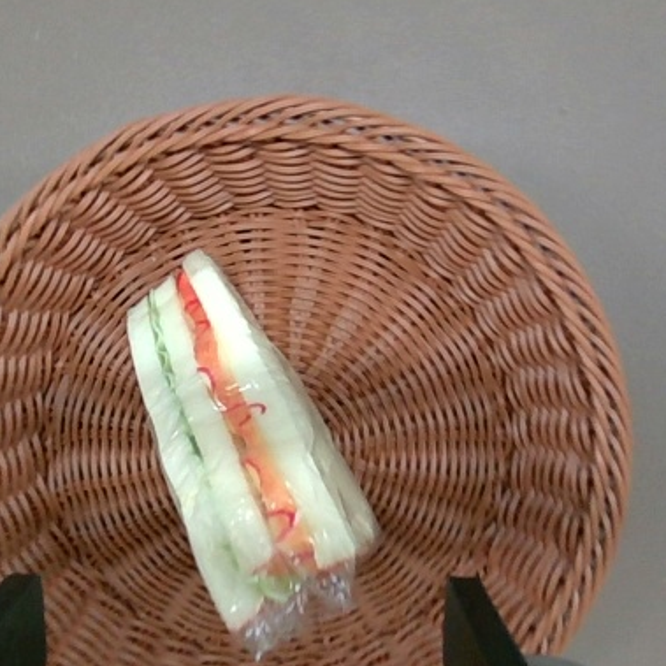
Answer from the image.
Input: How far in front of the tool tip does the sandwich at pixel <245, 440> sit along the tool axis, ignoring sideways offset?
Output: 7.3 cm.
